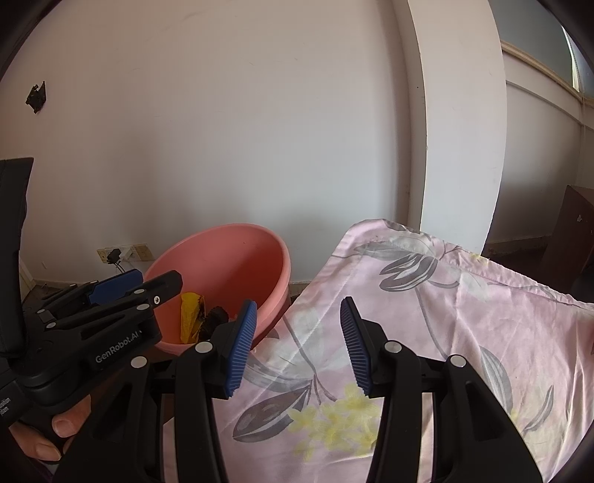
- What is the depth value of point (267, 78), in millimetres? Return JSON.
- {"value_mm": 462}
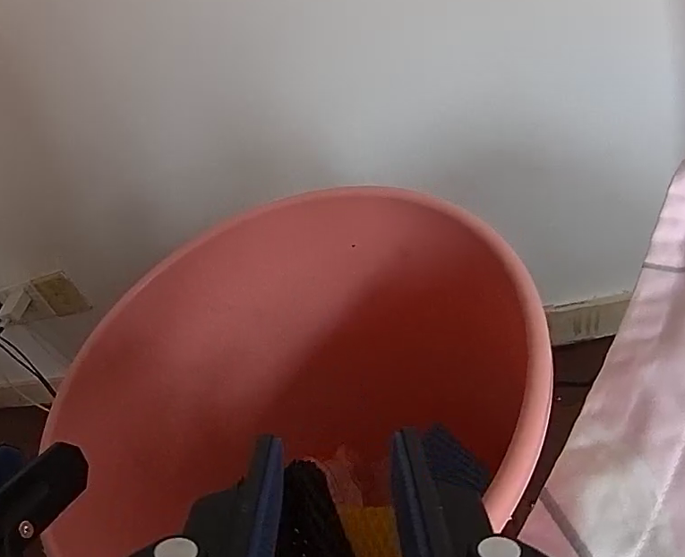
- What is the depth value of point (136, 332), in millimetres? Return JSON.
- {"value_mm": 281}
